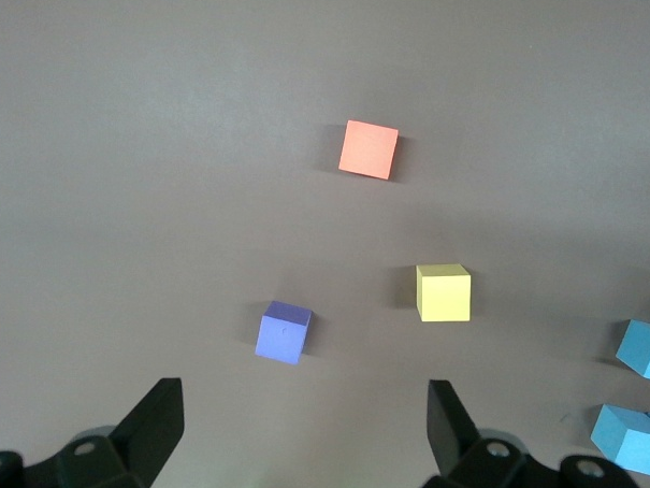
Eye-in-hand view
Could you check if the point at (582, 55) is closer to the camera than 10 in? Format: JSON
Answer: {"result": false}
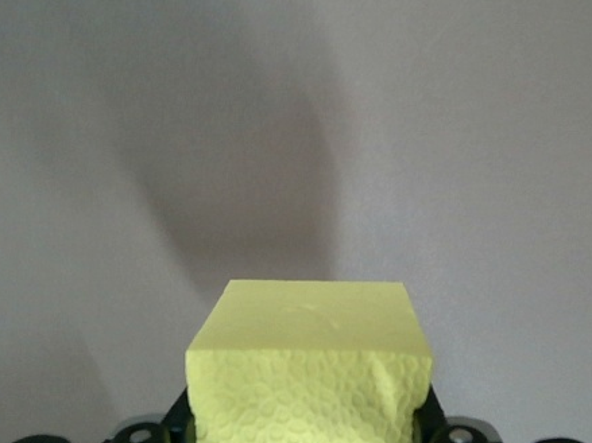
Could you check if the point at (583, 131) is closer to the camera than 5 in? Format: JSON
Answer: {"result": false}
